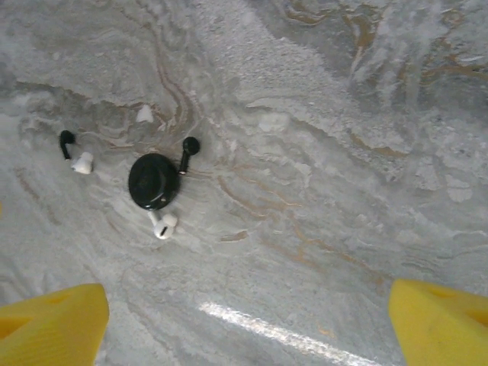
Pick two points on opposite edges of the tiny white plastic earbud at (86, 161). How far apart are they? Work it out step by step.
Actual span: about 2.1 cm
Edge pixels: (77, 171), (92, 156)
Span in the image = sqrt((92 - 77)^2 + (171 - 156)^2) = 21 px
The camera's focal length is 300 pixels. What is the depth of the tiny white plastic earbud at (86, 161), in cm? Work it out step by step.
Depth = focal length * actual span / span in the image = 300 * 2.1 / 21 = 30.0 cm
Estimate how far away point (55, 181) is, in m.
0.340
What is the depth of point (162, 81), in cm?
27.7
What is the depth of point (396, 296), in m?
0.090
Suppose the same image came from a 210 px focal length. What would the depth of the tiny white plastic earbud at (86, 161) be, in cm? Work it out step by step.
Depth = focal length * actual span / span in the image = 210 * 2.1 / 21 = 21.0 cm
